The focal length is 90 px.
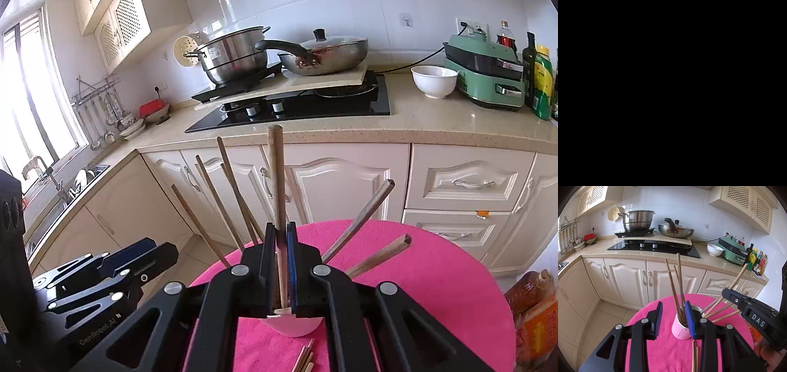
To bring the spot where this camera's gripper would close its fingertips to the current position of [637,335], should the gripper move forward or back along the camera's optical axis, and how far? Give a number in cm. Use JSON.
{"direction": "back", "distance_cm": 7.3}

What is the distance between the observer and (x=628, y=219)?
20.28 inches

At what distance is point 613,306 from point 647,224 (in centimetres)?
112.0

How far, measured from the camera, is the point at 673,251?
60.9 cm

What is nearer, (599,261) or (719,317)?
(719,317)

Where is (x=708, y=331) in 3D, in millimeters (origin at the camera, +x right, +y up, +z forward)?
(30, -42, 61)

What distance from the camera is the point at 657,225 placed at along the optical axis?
877 mm

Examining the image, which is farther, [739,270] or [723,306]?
[739,270]

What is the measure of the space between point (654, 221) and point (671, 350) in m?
1.139

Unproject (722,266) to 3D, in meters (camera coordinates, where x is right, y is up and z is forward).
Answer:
(0.359, 0.112, 0.561)

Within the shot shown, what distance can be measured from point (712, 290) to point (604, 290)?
1.145 m

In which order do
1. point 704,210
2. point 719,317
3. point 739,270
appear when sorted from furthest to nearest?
point 704,210
point 739,270
point 719,317

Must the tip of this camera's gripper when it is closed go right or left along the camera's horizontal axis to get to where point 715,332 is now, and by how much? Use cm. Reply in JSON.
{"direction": "right", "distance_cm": 3.6}

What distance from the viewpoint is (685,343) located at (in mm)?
243

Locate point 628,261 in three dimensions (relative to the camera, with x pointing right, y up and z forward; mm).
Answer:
(-324, 142, 561)

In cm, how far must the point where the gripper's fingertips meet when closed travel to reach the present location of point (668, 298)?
26.8

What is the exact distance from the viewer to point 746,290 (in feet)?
2.114

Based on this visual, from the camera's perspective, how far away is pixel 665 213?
0.773 meters

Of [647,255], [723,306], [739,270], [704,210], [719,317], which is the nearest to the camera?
[719,317]

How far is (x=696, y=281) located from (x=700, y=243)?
0.567m

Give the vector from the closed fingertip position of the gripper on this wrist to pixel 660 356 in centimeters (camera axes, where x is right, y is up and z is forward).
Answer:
(-4.0, -19.6, 6.7)

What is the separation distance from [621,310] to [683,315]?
111.1 centimetres

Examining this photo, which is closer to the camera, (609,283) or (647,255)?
(647,255)

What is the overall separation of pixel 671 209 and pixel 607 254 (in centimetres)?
80.3

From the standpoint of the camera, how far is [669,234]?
602 millimetres

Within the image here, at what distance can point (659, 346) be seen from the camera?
22.5 cm

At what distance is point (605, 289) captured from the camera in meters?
0.790
